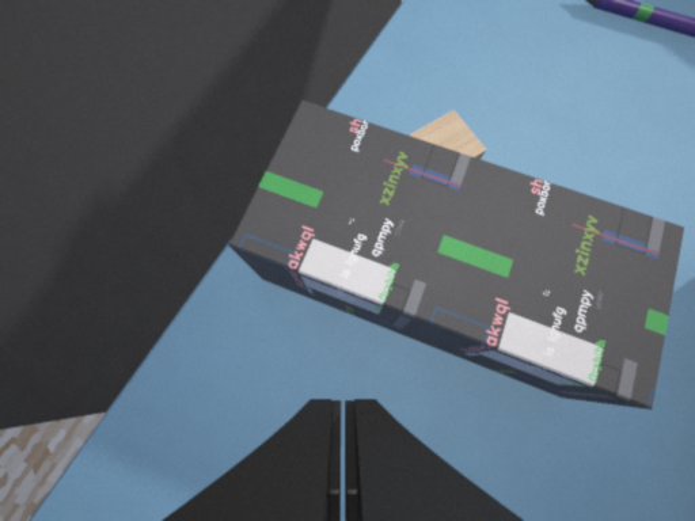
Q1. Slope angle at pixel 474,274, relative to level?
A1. 0°

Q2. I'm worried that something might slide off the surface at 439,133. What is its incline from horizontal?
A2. 0°

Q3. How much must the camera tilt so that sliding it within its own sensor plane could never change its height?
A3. 16°

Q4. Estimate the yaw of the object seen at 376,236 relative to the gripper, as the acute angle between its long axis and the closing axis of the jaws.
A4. 22°

